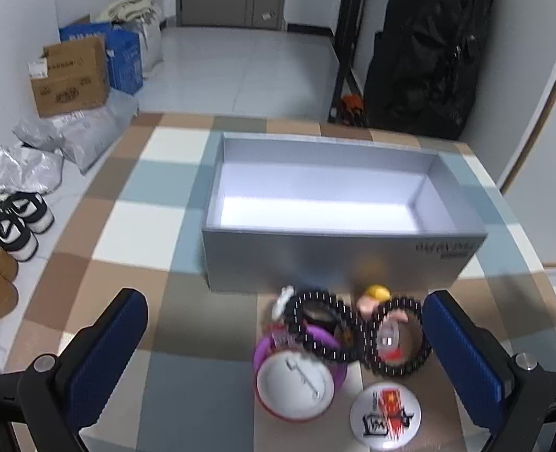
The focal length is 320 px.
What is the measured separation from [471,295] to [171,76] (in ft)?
5.328

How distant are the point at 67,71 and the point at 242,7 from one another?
1.773 meters

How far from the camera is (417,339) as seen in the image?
0.653 ft

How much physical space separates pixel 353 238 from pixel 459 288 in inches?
4.92

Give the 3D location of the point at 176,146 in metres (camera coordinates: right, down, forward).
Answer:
(-0.108, -0.083, 0.324)

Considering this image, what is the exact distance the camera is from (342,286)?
21.3 cm

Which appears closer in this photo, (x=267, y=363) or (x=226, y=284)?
(x=267, y=363)

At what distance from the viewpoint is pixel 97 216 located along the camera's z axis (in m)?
0.245

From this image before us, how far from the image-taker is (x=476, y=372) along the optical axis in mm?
66

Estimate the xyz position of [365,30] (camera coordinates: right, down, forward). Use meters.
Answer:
(0.391, -0.867, 1.212)

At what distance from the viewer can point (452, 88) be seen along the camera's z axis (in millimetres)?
456

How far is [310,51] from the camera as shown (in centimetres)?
189.4

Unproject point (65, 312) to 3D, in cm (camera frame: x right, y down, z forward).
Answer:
(-14.6, 6.2, 18.2)

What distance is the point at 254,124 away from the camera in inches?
14.56

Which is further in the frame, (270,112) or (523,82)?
(270,112)

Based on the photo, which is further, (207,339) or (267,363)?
(207,339)

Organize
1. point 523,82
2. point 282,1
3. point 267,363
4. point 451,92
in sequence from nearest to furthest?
point 267,363, point 523,82, point 451,92, point 282,1

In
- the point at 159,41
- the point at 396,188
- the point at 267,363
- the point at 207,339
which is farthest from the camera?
the point at 159,41

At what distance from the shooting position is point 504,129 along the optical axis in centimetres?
42.0

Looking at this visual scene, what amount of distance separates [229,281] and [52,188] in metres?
0.919

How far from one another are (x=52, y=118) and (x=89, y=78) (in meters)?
0.198

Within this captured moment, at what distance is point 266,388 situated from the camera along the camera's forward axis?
0.160 meters

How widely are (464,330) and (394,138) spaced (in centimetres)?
34.1
